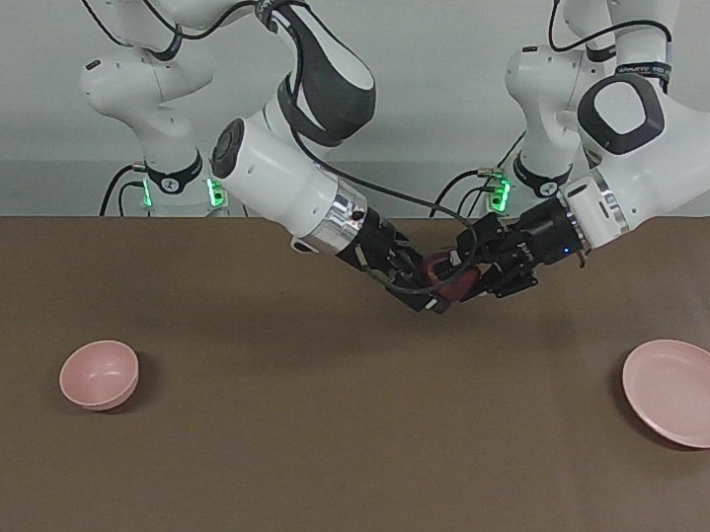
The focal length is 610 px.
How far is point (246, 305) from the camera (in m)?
1.104
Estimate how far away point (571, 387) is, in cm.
100.7
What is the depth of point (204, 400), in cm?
98.9
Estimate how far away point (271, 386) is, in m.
1.006
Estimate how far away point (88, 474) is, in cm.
90.7
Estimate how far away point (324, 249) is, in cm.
73.9
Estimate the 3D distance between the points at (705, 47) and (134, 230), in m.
1.561
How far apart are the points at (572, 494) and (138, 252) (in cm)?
88.1
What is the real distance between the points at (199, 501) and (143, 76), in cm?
75.8
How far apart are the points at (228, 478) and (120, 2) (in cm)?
76.5
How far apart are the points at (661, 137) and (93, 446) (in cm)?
87.8
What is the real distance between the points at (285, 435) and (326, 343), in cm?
18.4
